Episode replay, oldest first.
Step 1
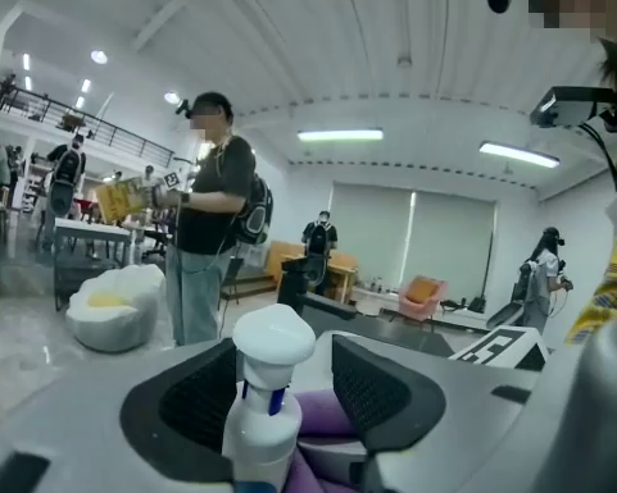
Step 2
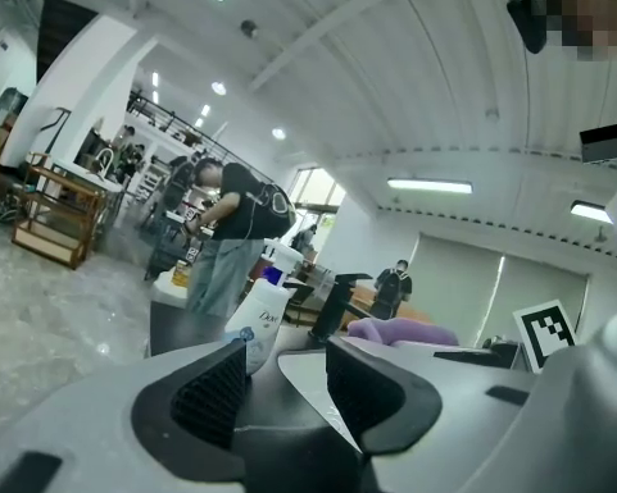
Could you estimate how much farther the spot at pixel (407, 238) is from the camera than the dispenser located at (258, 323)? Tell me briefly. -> 13.1 ft more distance.
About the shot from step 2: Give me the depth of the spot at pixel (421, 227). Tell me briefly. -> I'd estimate 13.3 ft.
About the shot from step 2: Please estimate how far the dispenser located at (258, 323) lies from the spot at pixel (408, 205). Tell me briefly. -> 14.6 ft or so.
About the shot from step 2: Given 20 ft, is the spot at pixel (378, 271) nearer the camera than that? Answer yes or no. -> Yes.
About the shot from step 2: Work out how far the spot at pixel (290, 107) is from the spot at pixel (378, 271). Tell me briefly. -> 12.1 ft
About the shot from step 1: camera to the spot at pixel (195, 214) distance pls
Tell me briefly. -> Its depth is about 2.8 ft.
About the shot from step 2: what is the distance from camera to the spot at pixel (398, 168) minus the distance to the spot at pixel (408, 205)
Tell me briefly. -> Approximately -3.4 ft.
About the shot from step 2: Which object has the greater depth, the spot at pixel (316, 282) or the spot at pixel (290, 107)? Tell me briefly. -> The spot at pixel (316, 282) is farther.
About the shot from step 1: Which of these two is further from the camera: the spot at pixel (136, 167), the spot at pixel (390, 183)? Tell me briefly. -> The spot at pixel (136, 167) is further.
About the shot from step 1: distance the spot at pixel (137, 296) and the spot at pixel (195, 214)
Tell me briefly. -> Just about 2.7 ft.
